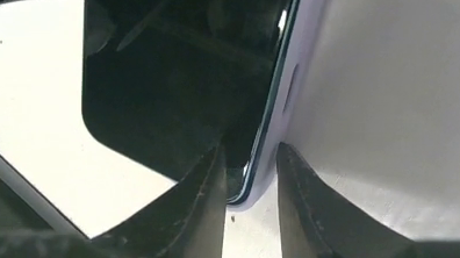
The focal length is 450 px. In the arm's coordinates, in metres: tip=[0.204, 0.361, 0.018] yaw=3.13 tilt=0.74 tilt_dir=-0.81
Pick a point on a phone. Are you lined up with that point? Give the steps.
Phone: pixel (199, 48)
Where the gripper would land if lowered straight down: (250, 148)
Gap right in the picture: about -0.015 m
Gap up in the picture: about 0.033 m
Picture right, in the arm's axes = (cos(yaw), sin(yaw)) = (cos(3.13), sin(3.13)) = (-1.000, 0.012)
Picture up, in the arm's axes = (-sin(yaw), cos(yaw)) = (-0.012, -1.000)
Move = gap right * picture right + gap up * picture up = -0.015 * (-1.000, 0.012) + 0.033 * (-0.012, -1.000) = (0.015, -0.033) m
Target = tip + move = (0.204, 0.361) + (0.015, -0.033) = (0.219, 0.328) m
Length of the move = sqrt(0.015^2 + (-0.033)^2) = 0.036 m
Lined up (within 0.02 m)? 0.036 >= 0.02, so no
